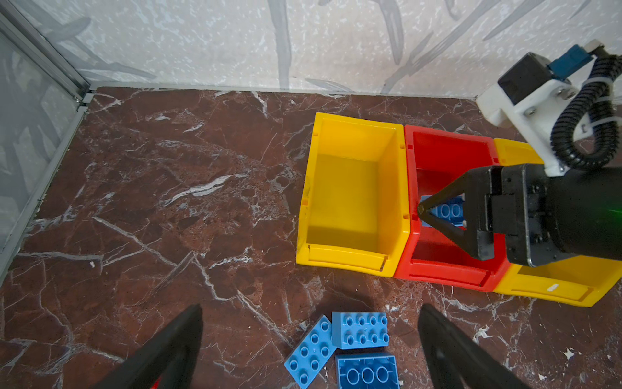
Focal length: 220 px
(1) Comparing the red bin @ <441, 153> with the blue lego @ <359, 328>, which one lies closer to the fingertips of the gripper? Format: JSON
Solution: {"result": "blue lego"}
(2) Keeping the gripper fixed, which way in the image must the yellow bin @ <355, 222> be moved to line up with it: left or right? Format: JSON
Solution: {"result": "left"}
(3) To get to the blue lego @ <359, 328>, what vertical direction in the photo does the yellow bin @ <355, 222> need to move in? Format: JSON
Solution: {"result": "down"}
